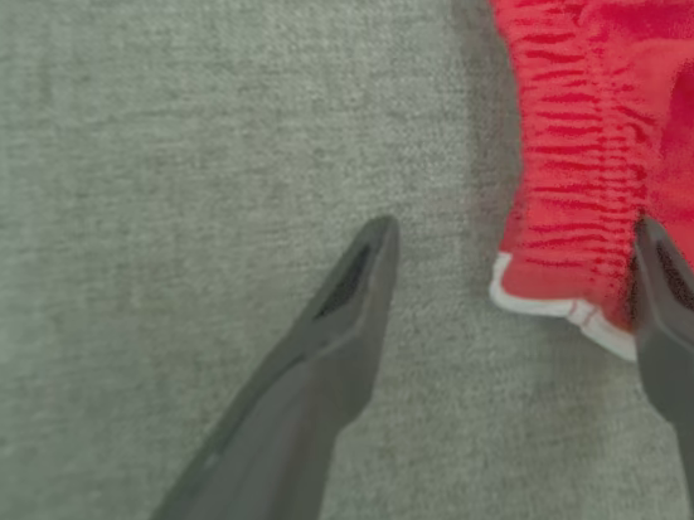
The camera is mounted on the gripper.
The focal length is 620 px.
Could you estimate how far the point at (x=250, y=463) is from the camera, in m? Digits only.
0.071
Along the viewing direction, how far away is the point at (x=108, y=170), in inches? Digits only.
3.9
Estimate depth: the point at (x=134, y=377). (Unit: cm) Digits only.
9.9
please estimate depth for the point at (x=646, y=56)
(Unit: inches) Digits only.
3.8
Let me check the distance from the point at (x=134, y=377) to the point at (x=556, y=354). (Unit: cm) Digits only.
6.4
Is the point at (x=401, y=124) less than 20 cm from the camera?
Yes
